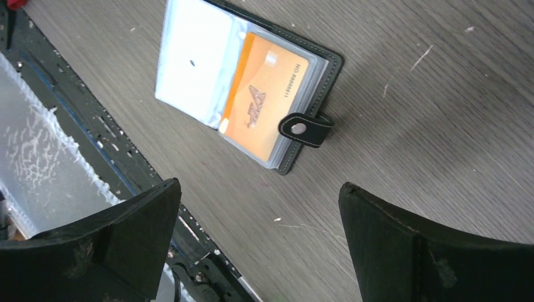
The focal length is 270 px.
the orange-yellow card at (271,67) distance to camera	19 cm
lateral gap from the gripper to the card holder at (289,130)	2 cm right
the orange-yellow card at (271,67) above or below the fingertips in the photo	above
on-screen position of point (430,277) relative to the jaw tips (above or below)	below
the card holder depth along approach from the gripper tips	4 cm
